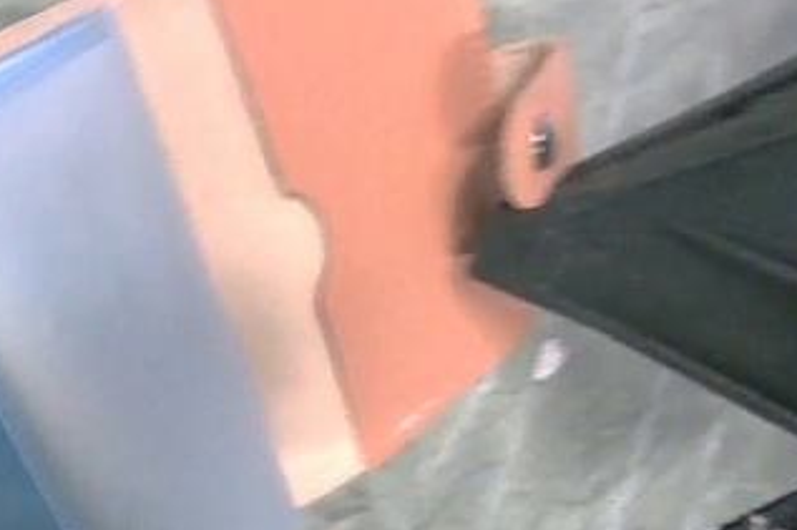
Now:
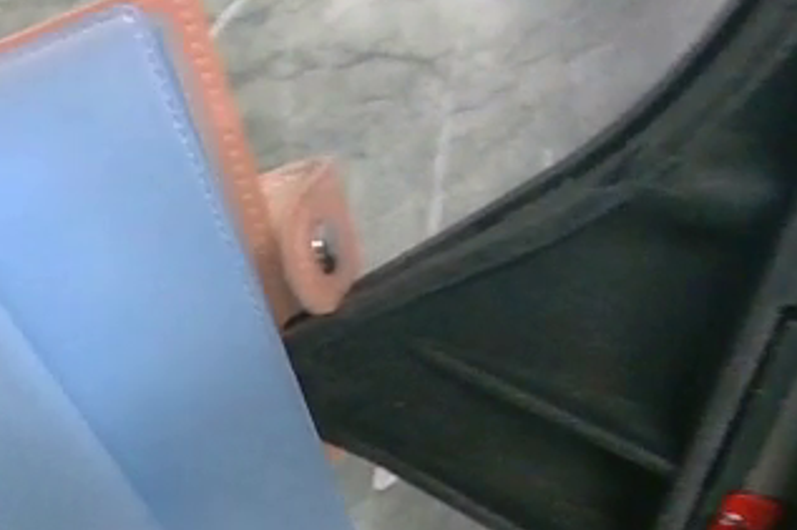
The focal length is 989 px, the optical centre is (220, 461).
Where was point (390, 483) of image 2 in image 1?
[548, 374]
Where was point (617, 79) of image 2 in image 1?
out of view
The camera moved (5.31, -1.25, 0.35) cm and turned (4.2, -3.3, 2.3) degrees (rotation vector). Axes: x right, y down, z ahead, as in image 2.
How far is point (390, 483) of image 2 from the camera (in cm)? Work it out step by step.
Same point in image 1: (548, 374)
Lens distortion: small
With the camera's turn undone = (548, 374) rotated by (-4.2, 3.3, -2.3) degrees = (609, 431)
Shift in x = 609 - 390 = 219 px
Pixels from centre = 609 - 220 = 389 px
Depth = (focal length · move right - pixels from centre · move ahead) / shift = (989 · 5.31 - 389 · 0.35) / 219 = (5251.59 - 136.15) / 219 = 5115.44 / 219 = 23.4 cm
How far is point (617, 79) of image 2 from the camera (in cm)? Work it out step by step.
Same point in image 1: out of view, so can't triangulate
Depth by eye ≈ 24.2 cm
